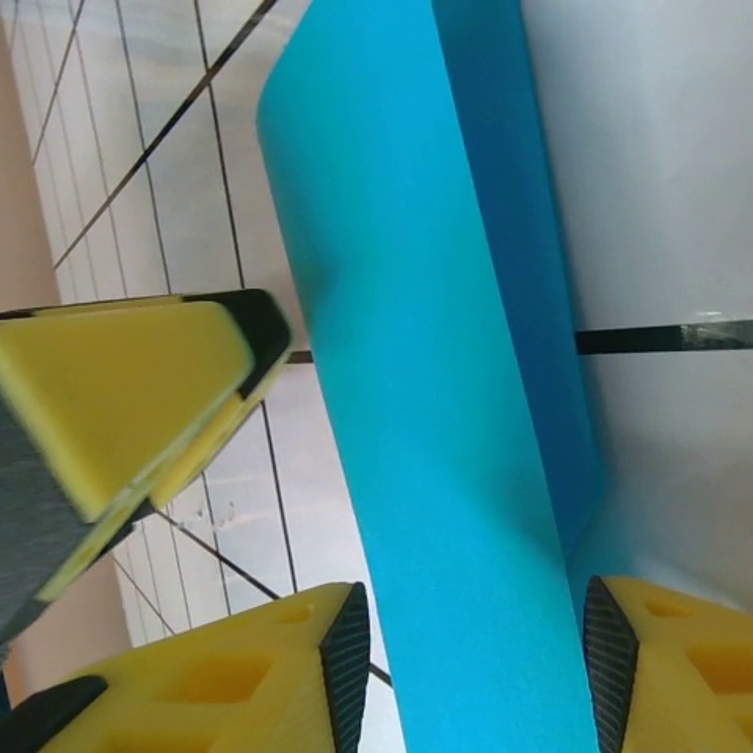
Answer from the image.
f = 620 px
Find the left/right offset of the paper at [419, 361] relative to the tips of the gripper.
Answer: left by 1 centimeter
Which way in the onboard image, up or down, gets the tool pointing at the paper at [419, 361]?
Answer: up
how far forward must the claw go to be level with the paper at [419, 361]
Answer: 4 centimeters
